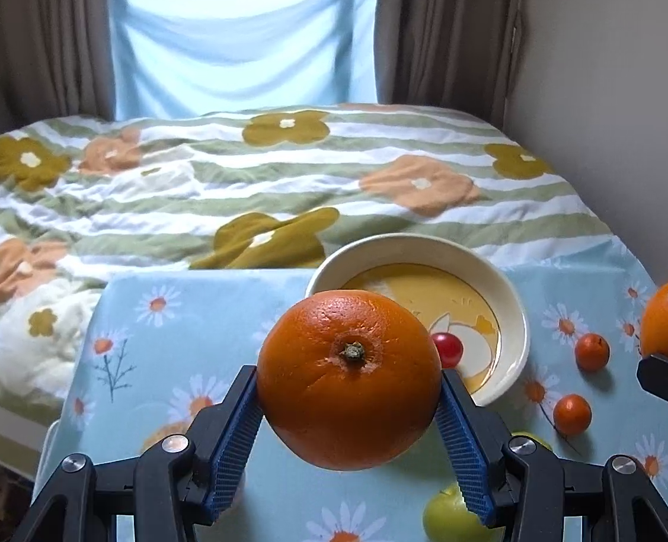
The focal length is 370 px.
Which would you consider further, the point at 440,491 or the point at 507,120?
the point at 507,120

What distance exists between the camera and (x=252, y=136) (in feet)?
3.291

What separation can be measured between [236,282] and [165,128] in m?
0.911

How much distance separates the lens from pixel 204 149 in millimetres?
944

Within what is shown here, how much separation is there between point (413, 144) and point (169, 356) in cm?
91.1

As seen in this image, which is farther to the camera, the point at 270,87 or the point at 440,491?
the point at 270,87

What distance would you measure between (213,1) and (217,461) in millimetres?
1565

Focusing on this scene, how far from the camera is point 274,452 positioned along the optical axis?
0.246 m

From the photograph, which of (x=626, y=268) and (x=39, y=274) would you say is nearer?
(x=626, y=268)

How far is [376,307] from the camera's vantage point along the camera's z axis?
0.103 m

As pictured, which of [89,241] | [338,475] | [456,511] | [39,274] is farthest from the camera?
[89,241]

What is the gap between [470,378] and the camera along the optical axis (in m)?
0.283

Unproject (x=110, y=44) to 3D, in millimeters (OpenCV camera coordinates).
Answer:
(-913, -916, 1057)

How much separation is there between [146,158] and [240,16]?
0.725 metres

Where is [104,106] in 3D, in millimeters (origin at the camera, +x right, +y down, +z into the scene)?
(-977, -699, 1209)

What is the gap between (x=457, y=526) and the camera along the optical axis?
0.546 feet

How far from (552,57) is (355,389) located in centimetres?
139.3

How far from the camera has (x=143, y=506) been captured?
51 millimetres

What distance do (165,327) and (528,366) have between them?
34.7 centimetres

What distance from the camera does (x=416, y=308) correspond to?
33.9cm

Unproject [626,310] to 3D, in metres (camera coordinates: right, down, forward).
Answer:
(0.358, 0.047, 0.341)

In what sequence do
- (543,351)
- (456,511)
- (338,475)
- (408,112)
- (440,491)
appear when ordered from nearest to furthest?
(456,511), (440,491), (338,475), (543,351), (408,112)

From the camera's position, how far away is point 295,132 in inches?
39.80
